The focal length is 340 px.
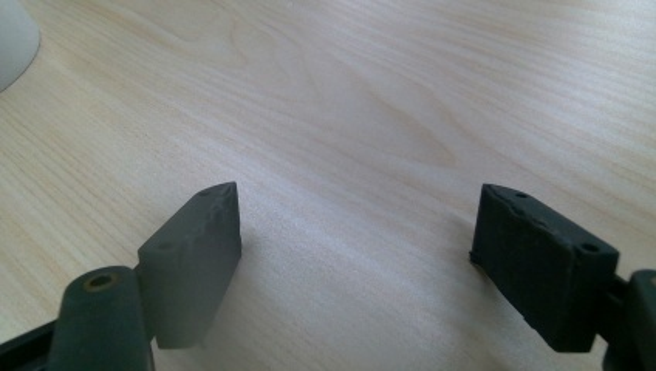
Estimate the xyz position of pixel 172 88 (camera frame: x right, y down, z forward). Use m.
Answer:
(-0.065, -0.040, 0.140)

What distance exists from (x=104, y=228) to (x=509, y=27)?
0.190 meters

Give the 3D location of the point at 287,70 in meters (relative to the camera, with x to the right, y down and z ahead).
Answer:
(-0.017, -0.049, 0.145)

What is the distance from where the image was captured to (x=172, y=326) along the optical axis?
2.51 inches

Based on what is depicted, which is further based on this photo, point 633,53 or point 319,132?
point 633,53

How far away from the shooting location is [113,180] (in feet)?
0.388

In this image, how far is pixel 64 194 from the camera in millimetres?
116

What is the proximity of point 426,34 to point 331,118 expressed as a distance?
0.067m

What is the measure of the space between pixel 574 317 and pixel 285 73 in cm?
12.7

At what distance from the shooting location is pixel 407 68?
14.5 centimetres

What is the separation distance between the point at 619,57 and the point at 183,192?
0.627 ft

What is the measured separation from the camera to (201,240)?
0.225 feet

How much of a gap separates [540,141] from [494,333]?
7.4 centimetres

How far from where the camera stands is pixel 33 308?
3.82 inches

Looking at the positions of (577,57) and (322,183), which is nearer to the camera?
(322,183)

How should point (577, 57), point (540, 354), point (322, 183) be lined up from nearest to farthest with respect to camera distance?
1. point (540, 354)
2. point (322, 183)
3. point (577, 57)

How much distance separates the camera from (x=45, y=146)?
126 millimetres

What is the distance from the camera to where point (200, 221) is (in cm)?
7.0

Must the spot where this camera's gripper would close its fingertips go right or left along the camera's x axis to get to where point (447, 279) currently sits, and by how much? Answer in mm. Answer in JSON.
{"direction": "right", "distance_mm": 27}

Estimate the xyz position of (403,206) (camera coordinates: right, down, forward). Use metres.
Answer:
(0.025, 0.007, 0.113)

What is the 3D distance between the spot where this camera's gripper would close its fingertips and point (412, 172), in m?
0.025

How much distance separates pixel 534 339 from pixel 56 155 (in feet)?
0.556

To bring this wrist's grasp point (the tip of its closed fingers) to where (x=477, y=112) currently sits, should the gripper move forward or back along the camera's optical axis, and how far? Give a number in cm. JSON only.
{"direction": "forward", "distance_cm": 2.1}

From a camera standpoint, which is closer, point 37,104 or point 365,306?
point 365,306

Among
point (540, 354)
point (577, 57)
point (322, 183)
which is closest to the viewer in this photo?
point (540, 354)

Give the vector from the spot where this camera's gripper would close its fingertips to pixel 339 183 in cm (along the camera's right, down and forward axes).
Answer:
(-0.5, -0.7, 0.5)

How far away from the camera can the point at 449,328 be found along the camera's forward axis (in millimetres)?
94
